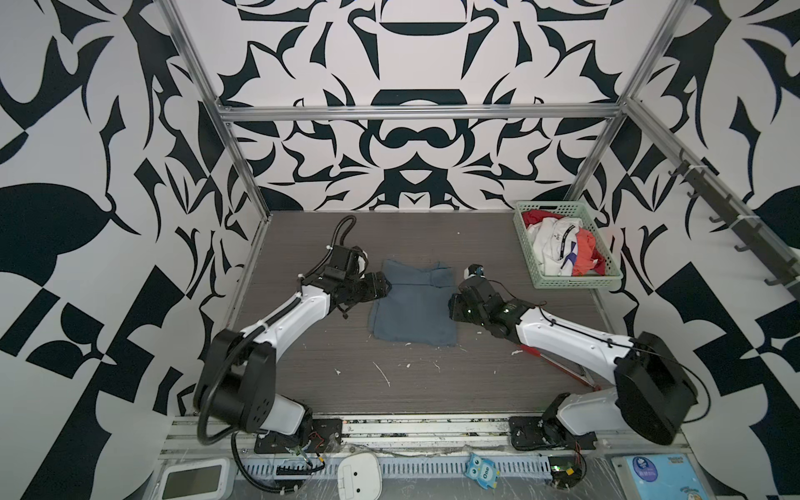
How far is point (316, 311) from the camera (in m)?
0.596
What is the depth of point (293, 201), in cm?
124.0
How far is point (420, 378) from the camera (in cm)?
84.6
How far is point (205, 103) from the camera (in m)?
0.917
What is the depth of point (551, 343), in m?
0.554
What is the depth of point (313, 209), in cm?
127.9
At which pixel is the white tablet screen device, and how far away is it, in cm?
(191, 477), 85.8 cm
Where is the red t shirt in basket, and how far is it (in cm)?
(589, 260), 99.9 cm
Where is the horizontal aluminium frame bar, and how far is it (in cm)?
(227, 113), 94.6 cm
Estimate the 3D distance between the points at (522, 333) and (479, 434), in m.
0.344
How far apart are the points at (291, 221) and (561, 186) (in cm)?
103.7
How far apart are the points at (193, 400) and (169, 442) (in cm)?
47.1
